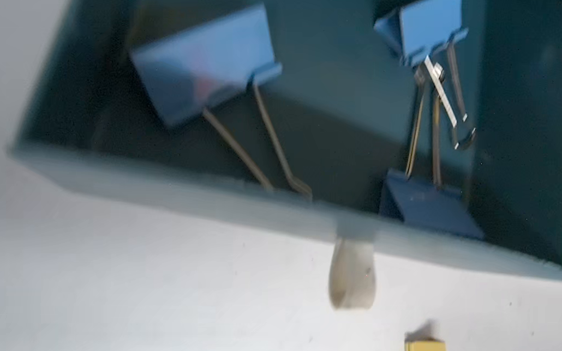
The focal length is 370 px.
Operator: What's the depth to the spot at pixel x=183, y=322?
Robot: Roughly 8.3 inches.
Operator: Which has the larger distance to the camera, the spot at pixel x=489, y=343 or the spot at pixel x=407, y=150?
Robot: Farther: the spot at pixel x=489, y=343
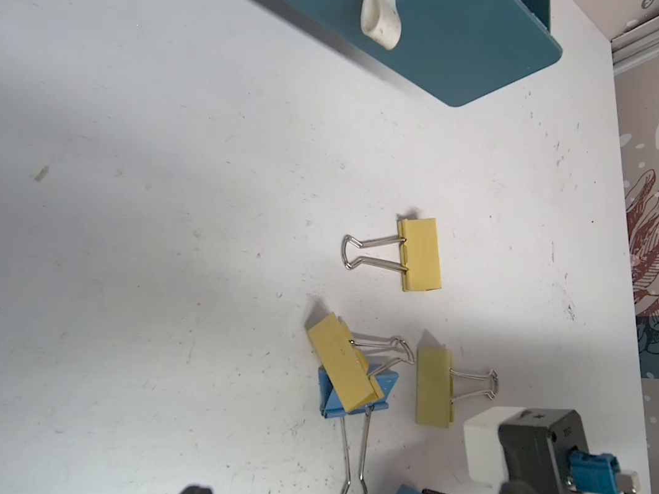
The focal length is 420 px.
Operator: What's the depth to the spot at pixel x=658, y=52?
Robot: Roughly 26.0 inches.
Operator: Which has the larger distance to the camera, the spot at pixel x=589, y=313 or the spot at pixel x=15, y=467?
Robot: Farther: the spot at pixel x=589, y=313
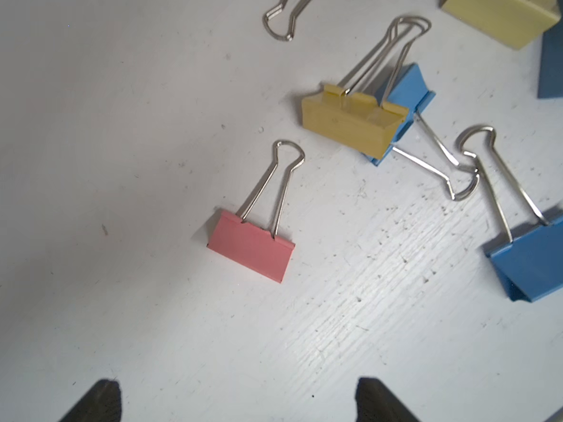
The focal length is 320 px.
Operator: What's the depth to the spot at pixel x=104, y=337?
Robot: Roughly 8.6 inches.
